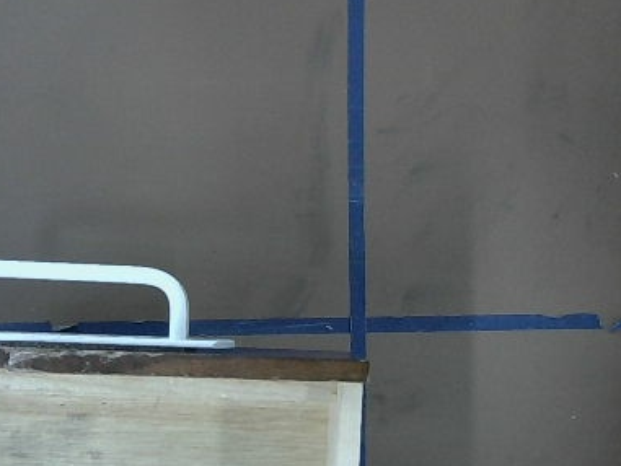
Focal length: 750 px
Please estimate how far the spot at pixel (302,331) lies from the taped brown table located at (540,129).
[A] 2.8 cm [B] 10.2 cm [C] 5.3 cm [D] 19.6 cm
D
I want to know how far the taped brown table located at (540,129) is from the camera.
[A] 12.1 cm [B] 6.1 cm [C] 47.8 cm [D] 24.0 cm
C
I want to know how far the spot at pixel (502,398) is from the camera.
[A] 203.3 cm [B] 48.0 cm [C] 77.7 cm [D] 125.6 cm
B
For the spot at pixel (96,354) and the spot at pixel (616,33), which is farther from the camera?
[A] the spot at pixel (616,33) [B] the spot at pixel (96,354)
A
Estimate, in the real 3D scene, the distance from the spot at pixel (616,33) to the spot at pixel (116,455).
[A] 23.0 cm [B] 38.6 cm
B
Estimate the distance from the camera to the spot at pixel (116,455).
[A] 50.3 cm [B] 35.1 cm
B
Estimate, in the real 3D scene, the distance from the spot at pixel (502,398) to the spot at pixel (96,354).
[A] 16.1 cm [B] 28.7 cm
B
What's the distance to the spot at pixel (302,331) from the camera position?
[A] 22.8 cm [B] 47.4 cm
B
